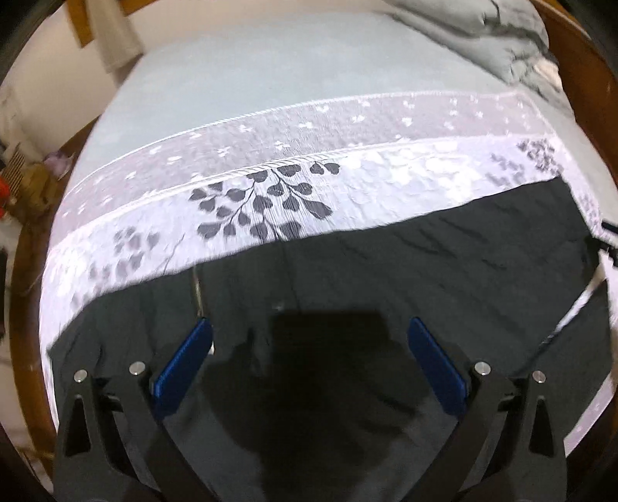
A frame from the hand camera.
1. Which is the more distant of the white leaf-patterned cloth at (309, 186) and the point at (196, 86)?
That's the point at (196, 86).
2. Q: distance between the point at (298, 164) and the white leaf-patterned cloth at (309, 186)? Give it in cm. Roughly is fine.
Estimated: 4 cm.
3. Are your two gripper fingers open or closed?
Open
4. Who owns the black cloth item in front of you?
I can't tell who owns it from the photo.
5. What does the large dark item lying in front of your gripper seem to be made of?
Dark fabric
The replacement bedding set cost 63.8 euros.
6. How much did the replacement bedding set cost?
63.8 euros
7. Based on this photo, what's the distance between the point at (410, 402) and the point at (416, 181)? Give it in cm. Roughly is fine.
~25 cm
